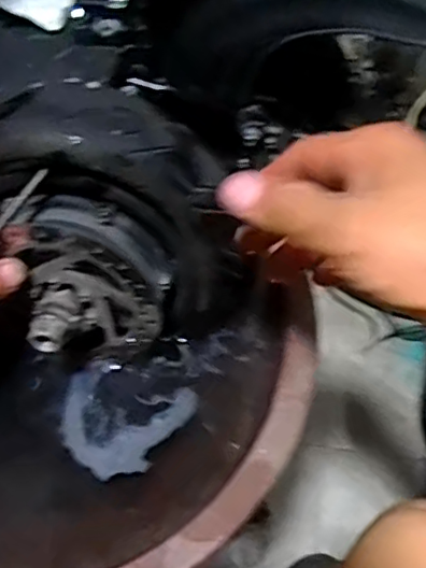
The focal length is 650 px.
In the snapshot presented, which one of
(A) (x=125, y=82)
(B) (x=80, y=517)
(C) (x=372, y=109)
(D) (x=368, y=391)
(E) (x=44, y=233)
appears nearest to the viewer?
(E) (x=44, y=233)

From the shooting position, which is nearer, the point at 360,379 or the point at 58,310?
the point at 58,310

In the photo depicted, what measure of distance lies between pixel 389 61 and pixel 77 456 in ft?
2.850

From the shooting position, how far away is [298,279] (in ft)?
1.536

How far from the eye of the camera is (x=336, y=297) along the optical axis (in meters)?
0.941

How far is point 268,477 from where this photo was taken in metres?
0.392

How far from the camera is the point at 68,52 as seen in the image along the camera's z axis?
556 mm

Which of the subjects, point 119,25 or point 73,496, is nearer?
point 73,496

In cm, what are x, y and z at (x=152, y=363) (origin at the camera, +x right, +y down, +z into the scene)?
(-4.6, 6.0, 49.4)

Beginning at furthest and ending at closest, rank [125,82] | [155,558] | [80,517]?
[125,82], [80,517], [155,558]

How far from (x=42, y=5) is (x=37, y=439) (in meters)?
0.361

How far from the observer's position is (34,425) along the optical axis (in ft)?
1.621

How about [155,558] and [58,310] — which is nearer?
[155,558]

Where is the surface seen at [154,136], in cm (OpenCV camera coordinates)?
(-3.6, -9.1, 39.8)

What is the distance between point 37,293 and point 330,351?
0.538 metres

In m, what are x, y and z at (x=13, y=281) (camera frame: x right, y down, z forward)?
(-0.129, -0.002, 0.415)

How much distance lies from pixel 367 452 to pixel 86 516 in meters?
0.464

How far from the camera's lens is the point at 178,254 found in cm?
44.3

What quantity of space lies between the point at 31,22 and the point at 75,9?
4.0cm

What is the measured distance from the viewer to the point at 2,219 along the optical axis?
410 mm

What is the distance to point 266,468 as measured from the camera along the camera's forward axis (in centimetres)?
39.4

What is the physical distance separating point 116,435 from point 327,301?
0.536m

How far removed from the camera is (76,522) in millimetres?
462
